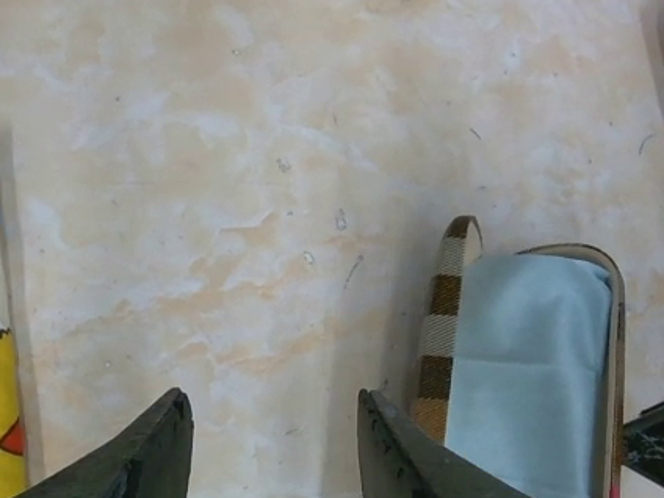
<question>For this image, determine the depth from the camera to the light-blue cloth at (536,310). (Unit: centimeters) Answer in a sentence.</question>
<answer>From the viewpoint of this photo, the light-blue cloth at (536,310) is 26.2 centimeters away.</answer>
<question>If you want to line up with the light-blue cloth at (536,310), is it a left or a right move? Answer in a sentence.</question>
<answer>Measured against the claw, the light-blue cloth at (536,310) lies right.</answer>
